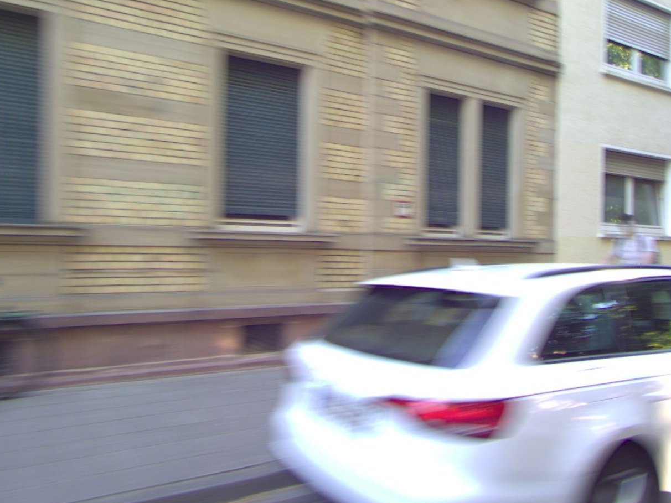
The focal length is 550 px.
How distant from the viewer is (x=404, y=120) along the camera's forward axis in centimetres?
718

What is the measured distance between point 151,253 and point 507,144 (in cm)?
553

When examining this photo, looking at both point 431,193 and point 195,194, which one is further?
point 431,193

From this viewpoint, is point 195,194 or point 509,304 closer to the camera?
point 509,304

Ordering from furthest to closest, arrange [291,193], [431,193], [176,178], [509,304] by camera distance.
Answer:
[431,193] → [291,193] → [176,178] → [509,304]

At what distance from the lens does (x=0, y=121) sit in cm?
499

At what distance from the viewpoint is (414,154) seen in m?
7.25

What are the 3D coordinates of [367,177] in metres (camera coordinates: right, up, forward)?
(0.40, 0.91, 6.92)

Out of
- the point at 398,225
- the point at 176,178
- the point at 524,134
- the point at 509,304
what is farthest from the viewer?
the point at 524,134

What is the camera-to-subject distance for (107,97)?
5365 mm

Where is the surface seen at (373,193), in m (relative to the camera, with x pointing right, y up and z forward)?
(0.49, 0.71, 6.91)

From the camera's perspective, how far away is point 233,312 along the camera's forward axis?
5988 mm

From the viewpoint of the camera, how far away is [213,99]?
592 cm

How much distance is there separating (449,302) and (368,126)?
14.9 feet

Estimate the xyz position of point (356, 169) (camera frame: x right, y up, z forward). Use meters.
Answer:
(0.27, 1.00, 6.92)

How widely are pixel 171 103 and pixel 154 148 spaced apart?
51 cm

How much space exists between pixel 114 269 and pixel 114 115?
148 cm

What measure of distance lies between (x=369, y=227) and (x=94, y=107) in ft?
11.1

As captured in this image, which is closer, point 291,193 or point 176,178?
point 176,178

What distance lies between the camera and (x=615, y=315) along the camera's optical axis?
9.00 feet

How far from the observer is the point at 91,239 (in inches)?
208

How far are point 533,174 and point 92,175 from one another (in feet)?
20.8

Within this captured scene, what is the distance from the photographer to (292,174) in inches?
262
